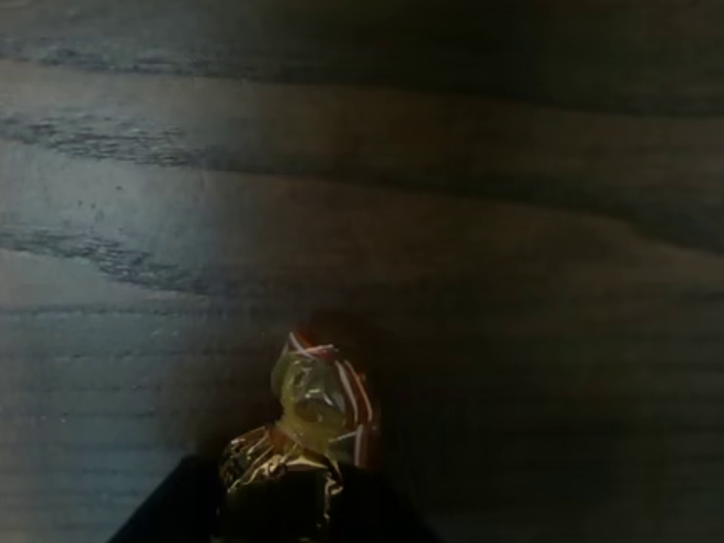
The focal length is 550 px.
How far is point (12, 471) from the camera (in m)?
0.096
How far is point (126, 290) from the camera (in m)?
0.088
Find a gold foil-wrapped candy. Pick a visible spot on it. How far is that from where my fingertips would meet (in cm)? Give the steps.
Where the fingertips would meet: pixel (286, 459), depth ≈ 9.9 cm
Gold foil-wrapped candy: pixel (279, 528), depth ≈ 8.5 cm
Forward = object depth - fingertip depth = 8.5 - 9.9 = -1.4 cm
Right of the fingertips ≈ -0.1 cm
Down from the fingertips ≈ 0.6 cm
Distance = √(forward² + right² + down²) = √((-1.4)² + (-0.1)² + 0.6²) = 1.5 cm
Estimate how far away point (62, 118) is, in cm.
8.1
